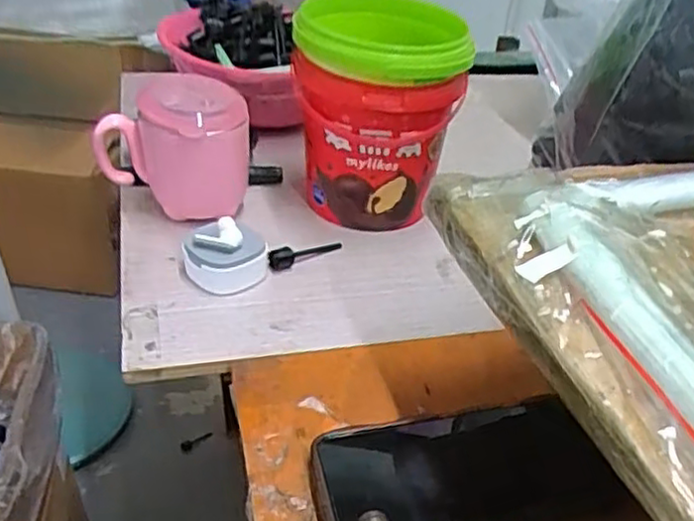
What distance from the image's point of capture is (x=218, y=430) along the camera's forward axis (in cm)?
127.1

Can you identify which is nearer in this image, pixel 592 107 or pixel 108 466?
pixel 592 107

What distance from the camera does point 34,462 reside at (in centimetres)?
70.8

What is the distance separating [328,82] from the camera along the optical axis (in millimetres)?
508

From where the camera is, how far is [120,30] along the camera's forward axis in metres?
1.545

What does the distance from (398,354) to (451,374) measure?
3.9 centimetres

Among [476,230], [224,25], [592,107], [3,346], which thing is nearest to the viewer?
[476,230]

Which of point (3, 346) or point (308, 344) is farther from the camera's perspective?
point (3, 346)

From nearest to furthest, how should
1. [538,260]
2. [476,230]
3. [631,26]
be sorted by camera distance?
[538,260] → [476,230] → [631,26]

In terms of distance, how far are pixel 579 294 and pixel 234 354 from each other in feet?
0.796

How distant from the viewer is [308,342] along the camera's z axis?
0.462 m

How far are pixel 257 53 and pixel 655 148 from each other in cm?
39.4

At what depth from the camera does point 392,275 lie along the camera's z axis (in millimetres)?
531

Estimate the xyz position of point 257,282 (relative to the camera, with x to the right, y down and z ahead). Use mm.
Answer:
(-64, 17, 507)

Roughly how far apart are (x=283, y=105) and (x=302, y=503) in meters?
0.423

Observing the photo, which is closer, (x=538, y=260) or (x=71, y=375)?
(x=538, y=260)

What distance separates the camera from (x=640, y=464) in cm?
21.6

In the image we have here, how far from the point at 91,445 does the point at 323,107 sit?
947 mm

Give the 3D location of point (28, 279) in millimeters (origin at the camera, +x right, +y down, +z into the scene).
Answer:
(-684, 46, 1561)

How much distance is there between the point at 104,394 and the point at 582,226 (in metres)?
1.165

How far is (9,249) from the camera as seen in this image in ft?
5.005

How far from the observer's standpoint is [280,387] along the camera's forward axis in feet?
1.381

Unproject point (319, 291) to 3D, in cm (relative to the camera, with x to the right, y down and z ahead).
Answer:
(-1.9, 2.3, 50.8)
